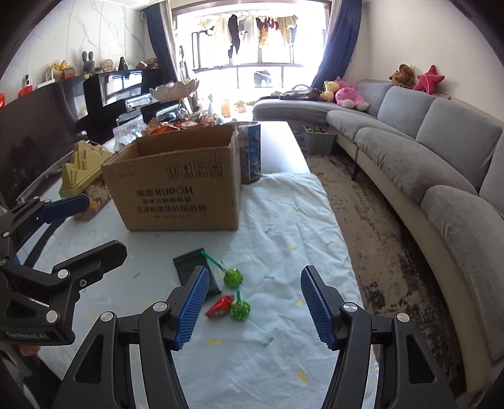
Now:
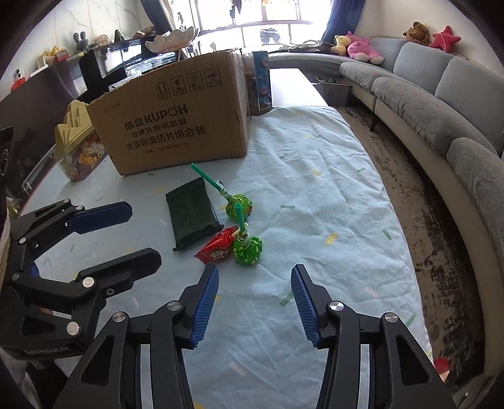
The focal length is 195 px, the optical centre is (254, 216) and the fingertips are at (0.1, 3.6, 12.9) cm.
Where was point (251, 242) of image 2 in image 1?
[243, 305]
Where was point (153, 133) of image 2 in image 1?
[162, 203]
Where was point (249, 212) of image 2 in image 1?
[241, 281]
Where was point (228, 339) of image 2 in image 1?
[227, 368]
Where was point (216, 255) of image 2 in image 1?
[218, 313]
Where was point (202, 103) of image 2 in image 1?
[205, 188]
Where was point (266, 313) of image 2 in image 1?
[253, 351]
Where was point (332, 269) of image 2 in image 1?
[299, 323]
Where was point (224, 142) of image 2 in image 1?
[220, 218]
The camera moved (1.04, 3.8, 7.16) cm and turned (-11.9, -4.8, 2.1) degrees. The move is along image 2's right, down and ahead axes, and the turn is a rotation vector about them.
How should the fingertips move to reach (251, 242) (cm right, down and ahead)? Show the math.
Match in image 1: (243, 305)
Lens distortion: too large to triangulate
Estimated depth ~ 15.1 cm
Right of the camera = (x - centre x) * depth / focal length = (251 - 254) * 15.1 / 195 = -0.2 cm
Down from the camera = (y - centre y) * depth / focal length = (242 - 216) * 15.1 / 195 = 2.0 cm
Offset = (right, down, depth) - fingertips = (-0.2, 2.0, 15.1) - (0.1, 3.6, 12.9) = (-0.3, -1.6, 2.2) cm
Is that point where the fingertips would close? no
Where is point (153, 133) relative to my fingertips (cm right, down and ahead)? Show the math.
Match in image 1: (162, 203)
Lens distortion: too large to triangulate
Estimated depth ~ 22.4 cm
Right of the camera ~ -14.0 cm
Down from the camera ~ -11.5 cm
Offset = (right, down, depth) - fingertips = (-14.0, -11.5, 22.4) - (0.1, 3.6, 12.9) = (-14.1, -15.1, 9.5) cm
Is that point where the fingertips would close? no
